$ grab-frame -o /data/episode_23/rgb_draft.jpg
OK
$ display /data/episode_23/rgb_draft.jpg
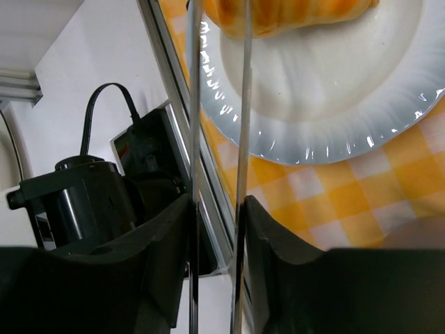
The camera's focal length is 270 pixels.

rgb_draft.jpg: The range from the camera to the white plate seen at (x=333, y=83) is 20.1 cm.
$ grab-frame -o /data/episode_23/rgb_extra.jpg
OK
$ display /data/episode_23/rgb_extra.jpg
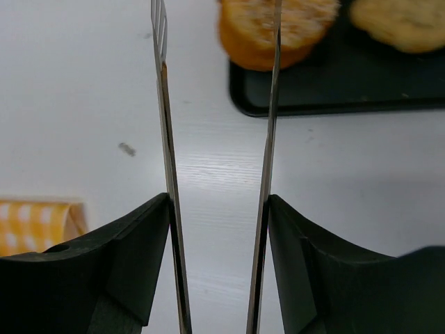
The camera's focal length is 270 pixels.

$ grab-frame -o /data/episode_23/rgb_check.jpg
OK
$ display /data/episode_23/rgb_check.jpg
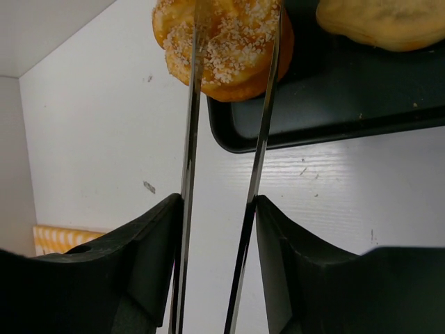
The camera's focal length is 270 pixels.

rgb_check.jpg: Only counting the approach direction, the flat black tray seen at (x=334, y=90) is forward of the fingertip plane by 13.0 cm.
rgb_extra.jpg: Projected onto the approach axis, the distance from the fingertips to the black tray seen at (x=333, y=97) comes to 18.1 cm.
